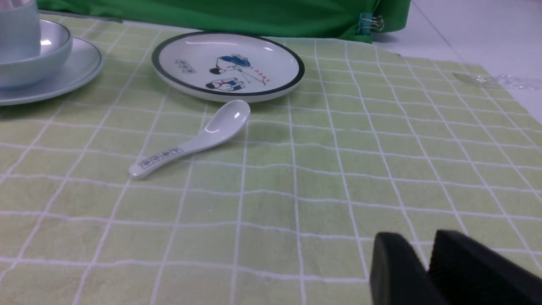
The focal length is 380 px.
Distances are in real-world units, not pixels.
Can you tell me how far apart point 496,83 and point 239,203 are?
0.49 meters

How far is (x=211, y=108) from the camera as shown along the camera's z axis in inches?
17.09

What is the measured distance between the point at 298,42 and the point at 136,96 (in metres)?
0.30

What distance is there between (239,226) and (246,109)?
0.13 metres

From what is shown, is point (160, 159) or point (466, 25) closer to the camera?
point (160, 159)

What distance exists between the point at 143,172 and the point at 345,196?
17.8 centimetres

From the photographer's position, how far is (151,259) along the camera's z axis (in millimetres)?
266

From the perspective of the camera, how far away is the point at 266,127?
419mm

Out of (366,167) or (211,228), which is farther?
(366,167)

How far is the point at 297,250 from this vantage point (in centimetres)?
28.8

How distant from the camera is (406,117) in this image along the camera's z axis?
1.554 ft

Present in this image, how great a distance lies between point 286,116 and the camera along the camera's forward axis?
443 mm

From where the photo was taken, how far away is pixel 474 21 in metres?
0.87

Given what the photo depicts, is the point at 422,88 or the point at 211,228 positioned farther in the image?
the point at 422,88

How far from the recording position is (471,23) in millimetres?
854

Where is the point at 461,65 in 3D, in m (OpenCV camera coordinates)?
(0.315, -0.149, 0.638)

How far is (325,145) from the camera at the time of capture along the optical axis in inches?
15.91

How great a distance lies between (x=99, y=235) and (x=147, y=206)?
0.136ft

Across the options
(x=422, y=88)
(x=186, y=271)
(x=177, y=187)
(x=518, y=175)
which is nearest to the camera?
(x=186, y=271)

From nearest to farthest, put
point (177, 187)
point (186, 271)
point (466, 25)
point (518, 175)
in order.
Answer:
point (186, 271)
point (177, 187)
point (518, 175)
point (466, 25)

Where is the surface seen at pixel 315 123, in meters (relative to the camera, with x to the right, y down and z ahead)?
(0.051, -0.036, 0.437)

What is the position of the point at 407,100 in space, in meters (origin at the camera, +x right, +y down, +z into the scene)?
(0.182, -0.074, 0.514)

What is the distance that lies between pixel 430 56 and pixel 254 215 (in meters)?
0.50
